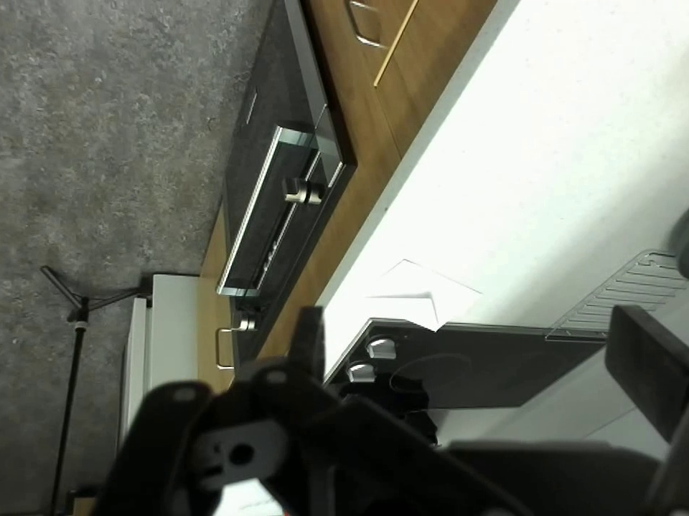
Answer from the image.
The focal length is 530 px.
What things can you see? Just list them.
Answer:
Oven, cooktop, countertop, white paper, wire rack, wooden cabinets, metal handles, knobs, black stand, grey floor
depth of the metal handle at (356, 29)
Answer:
68.7 cm
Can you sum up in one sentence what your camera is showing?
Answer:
It's a tilted view of a kitchen, with a built-in oven among wooden cabinets, a pale countertop with a black cooktop, and a grey floor.
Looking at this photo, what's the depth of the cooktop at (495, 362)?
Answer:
91.3 cm
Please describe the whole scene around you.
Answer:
I'm looking down at a kitchen that appears tilted in my view, with wooden cabinets and a built-in oven beneath a pale countertop. A folded piece of white paper lies by the black cooktop, and there's a wire rack nearby. A black stand stands on the mottled grey floor, and dark parts of a gripper fill the bottom of the view.
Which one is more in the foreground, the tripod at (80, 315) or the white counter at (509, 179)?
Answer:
the white counter
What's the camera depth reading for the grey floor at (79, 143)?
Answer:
124.2 cm
